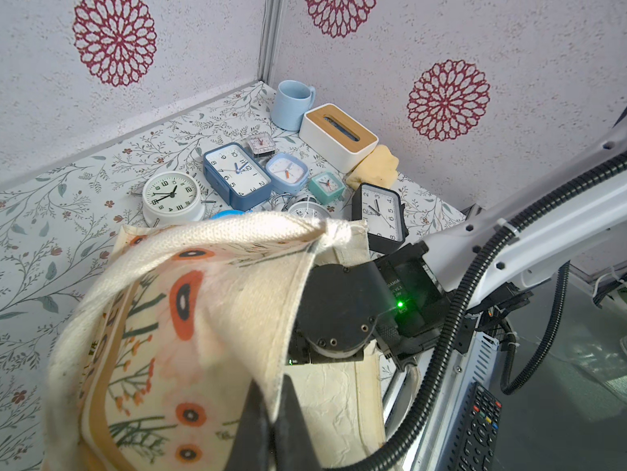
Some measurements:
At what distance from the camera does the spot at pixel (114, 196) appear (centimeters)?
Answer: 46.9 centimeters or so.
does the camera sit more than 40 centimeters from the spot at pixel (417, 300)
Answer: no
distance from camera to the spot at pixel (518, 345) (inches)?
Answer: It's 21.2 inches away.
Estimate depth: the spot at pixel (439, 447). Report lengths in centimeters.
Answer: Approximately 41.2 centimeters.
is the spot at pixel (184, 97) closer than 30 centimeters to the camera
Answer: no
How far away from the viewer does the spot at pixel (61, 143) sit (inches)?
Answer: I'd estimate 18.8 inches.
